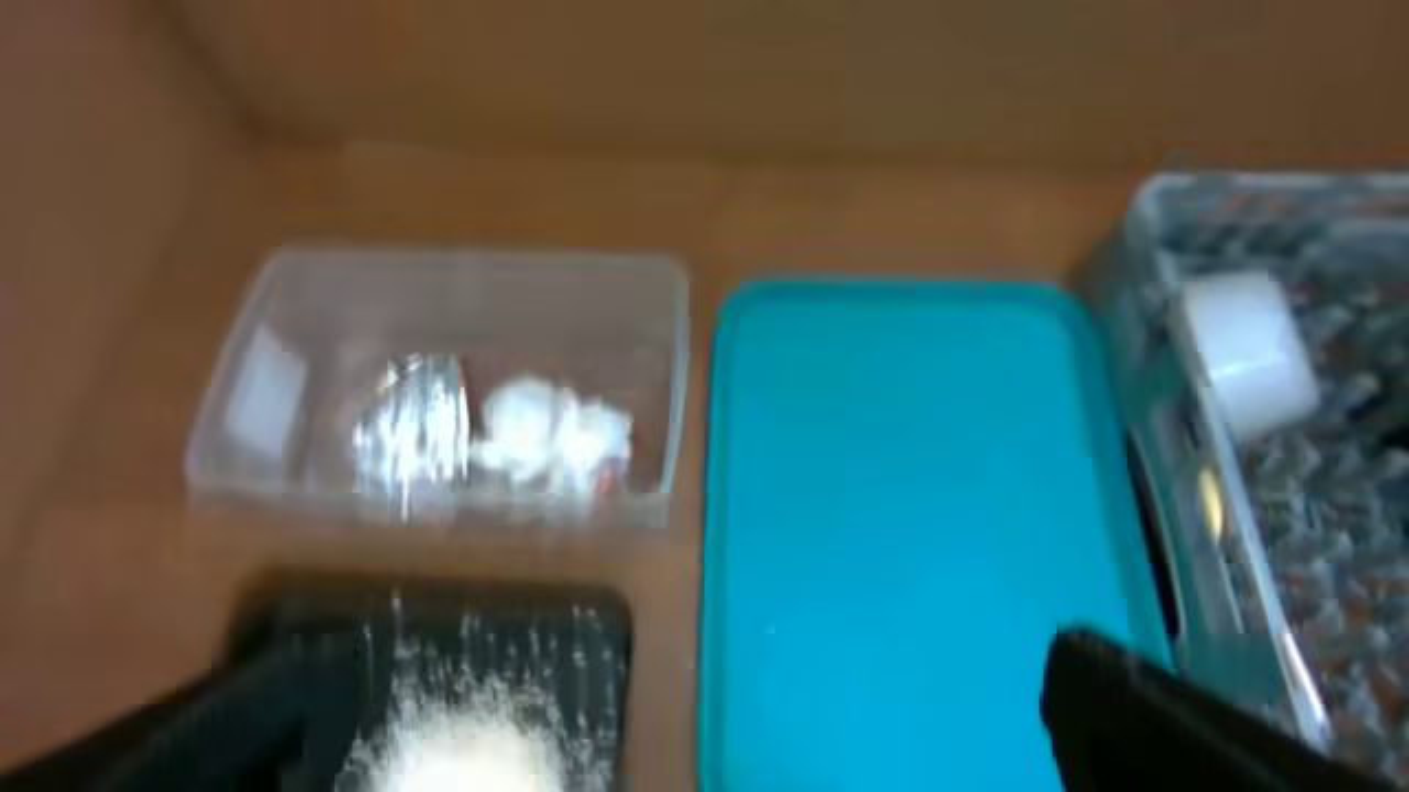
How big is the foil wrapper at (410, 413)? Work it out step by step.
Real size ~ 10.1 cm
Opposite edges: (410, 357), (410, 487)
Size in pixels = 487 - 357 = 130 px
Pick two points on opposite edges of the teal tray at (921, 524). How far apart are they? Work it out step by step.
Real size ~ 30.7 cm
Opposite edges: (705, 536), (1141, 536)
Size in pixels = 1141 - 705 = 436 px
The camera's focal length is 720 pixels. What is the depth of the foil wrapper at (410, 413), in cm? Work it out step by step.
Depth = focal length * real size / size in pixels = 720 * 10.1 / 130 = 55.9 cm
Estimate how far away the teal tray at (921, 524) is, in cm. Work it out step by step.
Depth = focal length * real size / size in pixels = 720 * 30.7 / 436 = 50.7 cm
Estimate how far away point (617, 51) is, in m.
0.60
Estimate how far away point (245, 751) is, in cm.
7.1
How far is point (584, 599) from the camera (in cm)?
50.5
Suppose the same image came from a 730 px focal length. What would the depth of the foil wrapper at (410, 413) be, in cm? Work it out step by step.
Depth = focal length * real size / size in pixels = 730 * 10.1 / 130 = 56.7 cm
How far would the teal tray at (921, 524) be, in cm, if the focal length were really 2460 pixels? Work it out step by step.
Depth = focal length * real size / size in pixels = 2460 * 30.7 / 436 = 173.2 cm
